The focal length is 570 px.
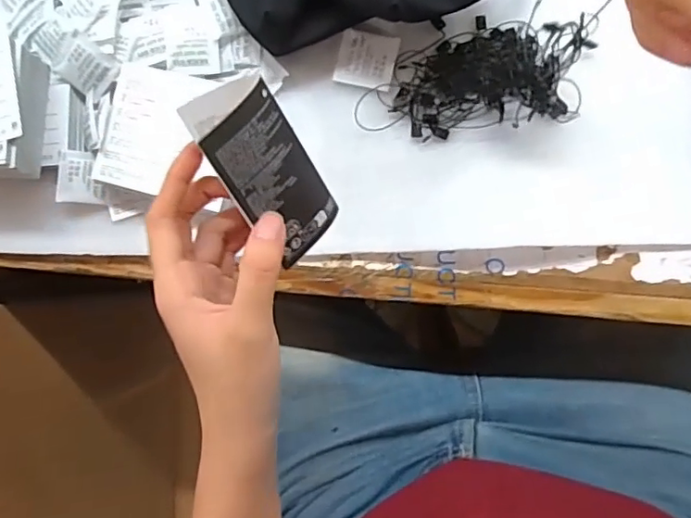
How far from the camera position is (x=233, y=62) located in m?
0.419

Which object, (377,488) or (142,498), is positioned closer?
(377,488)

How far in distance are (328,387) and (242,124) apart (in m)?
0.277

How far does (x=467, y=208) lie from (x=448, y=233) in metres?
0.022

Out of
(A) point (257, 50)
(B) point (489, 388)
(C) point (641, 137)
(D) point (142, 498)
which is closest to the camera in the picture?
(C) point (641, 137)

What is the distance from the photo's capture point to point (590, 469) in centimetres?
42.0

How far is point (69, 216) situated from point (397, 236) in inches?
10.25

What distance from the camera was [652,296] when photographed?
38.8 cm

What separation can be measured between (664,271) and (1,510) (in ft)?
1.783

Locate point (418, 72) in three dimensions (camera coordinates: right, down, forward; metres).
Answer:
(0.052, -0.134, 0.400)

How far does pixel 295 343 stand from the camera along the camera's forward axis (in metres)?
0.518

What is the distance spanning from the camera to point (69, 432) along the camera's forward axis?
562 millimetres

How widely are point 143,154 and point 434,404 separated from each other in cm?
29.7

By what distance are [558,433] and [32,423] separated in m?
0.453

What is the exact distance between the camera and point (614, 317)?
0.393 metres

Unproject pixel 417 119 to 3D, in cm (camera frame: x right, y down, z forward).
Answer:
(5.1, -10.0, 39.8)

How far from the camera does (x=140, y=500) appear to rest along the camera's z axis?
0.605 m

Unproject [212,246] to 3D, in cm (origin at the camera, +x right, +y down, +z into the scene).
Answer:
(-7.6, -0.7, 31.8)

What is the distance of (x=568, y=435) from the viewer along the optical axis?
1.425 feet

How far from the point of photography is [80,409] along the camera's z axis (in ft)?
1.934

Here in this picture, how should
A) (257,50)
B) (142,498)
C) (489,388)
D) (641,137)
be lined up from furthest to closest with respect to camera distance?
1. (142,498)
2. (489,388)
3. (257,50)
4. (641,137)
